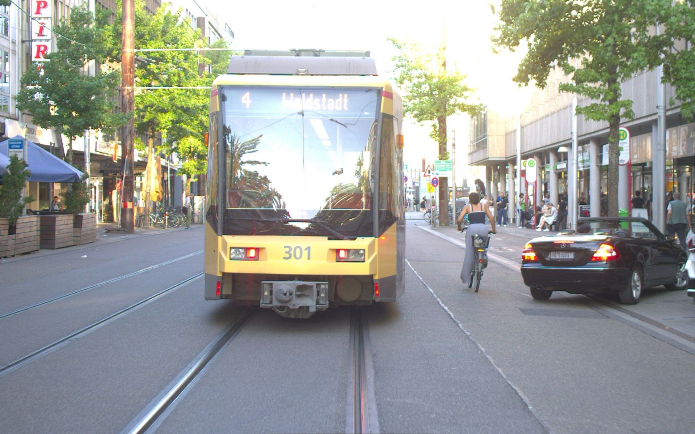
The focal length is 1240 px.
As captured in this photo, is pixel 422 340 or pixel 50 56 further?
pixel 50 56

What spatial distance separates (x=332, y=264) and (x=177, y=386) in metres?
3.87

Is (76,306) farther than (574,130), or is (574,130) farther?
(574,130)

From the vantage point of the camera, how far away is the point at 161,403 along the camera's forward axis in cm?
940

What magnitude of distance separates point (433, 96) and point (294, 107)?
57506 mm

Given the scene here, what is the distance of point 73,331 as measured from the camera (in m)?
14.4

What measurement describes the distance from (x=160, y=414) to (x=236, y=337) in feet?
14.5

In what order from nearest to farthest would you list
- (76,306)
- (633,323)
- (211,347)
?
(211,347), (633,323), (76,306)

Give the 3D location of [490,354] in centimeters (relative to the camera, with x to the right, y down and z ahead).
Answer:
(147, 142, 1251)

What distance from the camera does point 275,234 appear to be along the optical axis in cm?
1390

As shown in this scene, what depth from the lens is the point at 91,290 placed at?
66.7 feet

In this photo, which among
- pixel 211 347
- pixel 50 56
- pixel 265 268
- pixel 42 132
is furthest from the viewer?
pixel 50 56

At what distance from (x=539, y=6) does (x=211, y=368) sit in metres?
14.7

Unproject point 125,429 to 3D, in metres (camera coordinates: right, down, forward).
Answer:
(-1.47, 1.44, 8.29)

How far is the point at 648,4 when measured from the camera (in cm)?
2396

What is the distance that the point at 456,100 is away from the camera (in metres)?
70.9

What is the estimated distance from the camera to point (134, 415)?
8.78 m

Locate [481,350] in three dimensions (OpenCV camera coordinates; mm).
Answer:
(1406, 1414, 12807)

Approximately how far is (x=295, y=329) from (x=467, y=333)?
200 cm

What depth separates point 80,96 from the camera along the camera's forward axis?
42814 mm

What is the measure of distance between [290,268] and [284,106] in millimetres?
1991

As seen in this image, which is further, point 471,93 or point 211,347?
point 471,93

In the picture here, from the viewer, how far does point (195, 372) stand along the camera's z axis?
10838 millimetres
